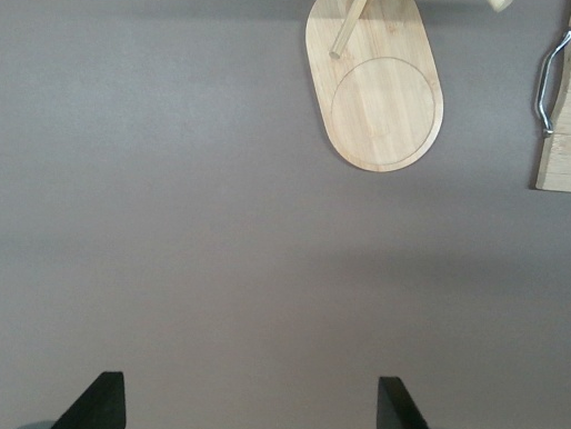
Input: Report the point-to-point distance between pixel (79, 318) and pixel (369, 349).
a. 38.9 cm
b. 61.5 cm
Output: a
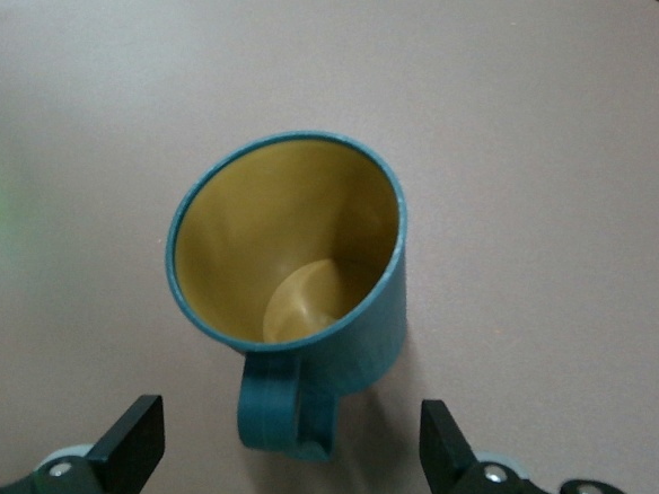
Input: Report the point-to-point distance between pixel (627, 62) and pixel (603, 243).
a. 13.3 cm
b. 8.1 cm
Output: a
